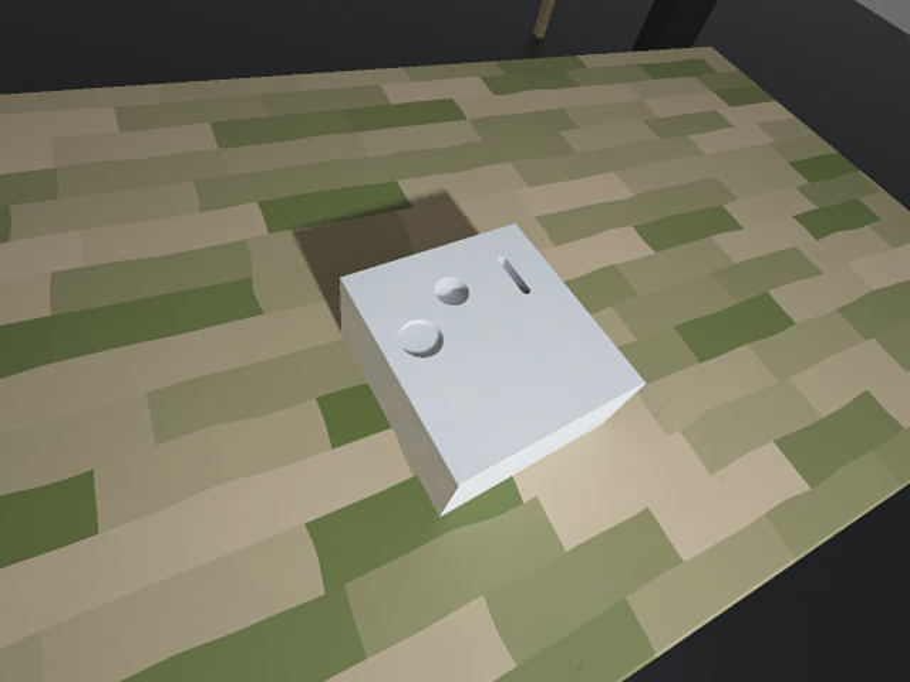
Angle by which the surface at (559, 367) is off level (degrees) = 0 deg
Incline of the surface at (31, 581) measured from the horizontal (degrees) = 0 deg
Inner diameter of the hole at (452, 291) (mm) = 20 mm
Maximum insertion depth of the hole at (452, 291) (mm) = 9 mm
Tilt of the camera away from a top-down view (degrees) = 34 deg
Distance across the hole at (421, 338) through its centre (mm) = 24 mm
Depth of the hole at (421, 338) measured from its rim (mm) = 4 mm
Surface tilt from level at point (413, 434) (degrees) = 90 deg
